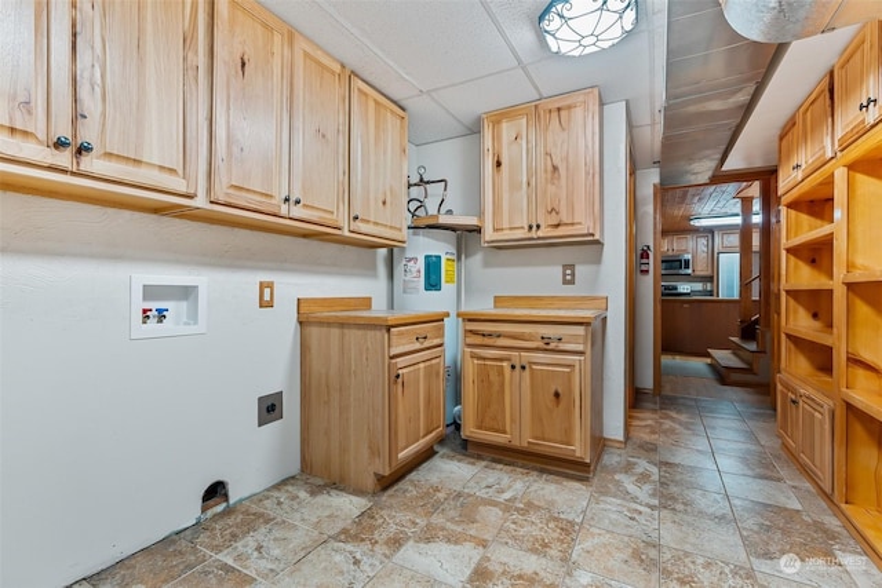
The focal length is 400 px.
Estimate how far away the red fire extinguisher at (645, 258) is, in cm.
386.5
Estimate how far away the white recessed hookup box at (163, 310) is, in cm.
160.2
